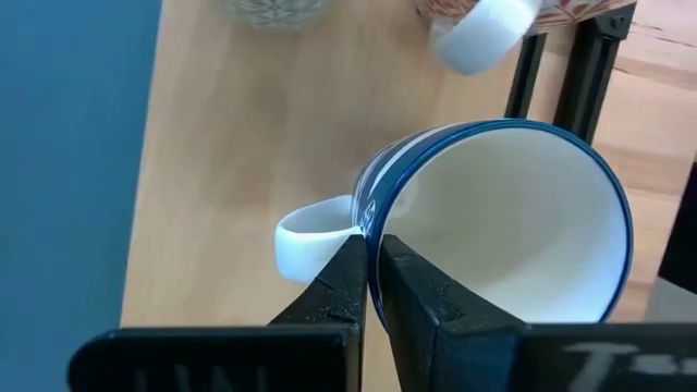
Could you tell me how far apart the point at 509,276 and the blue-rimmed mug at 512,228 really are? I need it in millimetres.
Roughly 18 mm in a straight line.

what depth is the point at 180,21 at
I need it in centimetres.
The depth is 18.6 cm.

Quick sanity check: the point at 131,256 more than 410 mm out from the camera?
Nope.

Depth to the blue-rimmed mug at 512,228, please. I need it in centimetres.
About 13.5 cm from the camera.

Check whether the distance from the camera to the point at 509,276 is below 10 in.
Yep.

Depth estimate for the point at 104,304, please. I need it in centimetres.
Roughly 24.2 cm.

